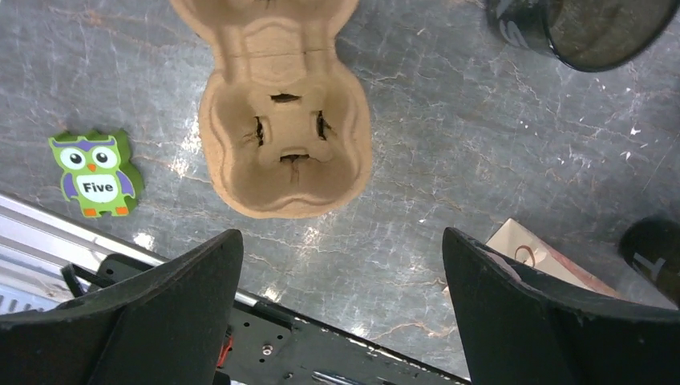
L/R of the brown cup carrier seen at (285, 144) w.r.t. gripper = left
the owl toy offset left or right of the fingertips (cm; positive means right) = -20
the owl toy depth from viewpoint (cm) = 27
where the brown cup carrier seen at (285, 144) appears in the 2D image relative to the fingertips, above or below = above
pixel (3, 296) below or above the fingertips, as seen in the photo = below
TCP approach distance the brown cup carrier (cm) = 11
